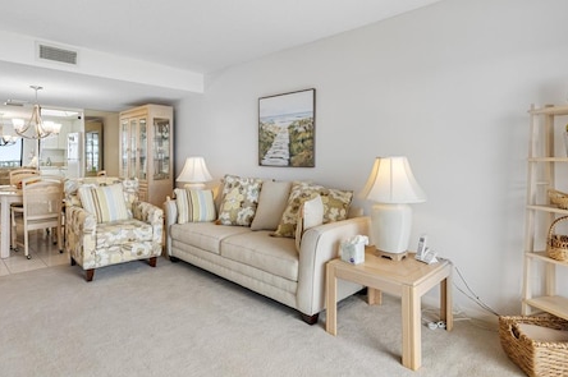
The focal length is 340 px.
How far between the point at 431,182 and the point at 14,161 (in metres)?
6.72

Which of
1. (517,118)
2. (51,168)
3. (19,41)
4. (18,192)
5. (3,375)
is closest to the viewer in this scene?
(3,375)

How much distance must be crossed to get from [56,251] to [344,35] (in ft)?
13.6

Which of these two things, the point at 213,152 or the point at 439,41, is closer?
the point at 439,41

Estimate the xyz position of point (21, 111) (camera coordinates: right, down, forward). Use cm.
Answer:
(-467, -136, 562)

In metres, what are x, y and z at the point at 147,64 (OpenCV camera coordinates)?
(-1.70, -1.54, 3.99)

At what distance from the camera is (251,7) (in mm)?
2579

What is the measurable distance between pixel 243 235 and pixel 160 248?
108 cm

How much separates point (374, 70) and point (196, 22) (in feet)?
5.35

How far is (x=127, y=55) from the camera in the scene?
12.1 ft

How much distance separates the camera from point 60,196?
3953 millimetres

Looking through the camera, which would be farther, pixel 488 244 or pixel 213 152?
pixel 213 152

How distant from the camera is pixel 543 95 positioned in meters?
2.25

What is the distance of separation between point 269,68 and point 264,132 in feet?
2.46

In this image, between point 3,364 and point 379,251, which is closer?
point 3,364

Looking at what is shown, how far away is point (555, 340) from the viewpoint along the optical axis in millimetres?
2157

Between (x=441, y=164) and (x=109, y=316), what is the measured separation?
271 cm

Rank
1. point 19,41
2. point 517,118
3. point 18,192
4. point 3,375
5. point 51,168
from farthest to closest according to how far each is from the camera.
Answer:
point 51,168
point 18,192
point 19,41
point 517,118
point 3,375

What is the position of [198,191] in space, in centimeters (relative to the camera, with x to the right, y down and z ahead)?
(-98, 2, 383)

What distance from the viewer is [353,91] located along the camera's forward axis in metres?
3.15

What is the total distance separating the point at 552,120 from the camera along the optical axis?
7.26 ft

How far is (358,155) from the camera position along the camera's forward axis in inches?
125

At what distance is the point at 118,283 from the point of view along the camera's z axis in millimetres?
3106
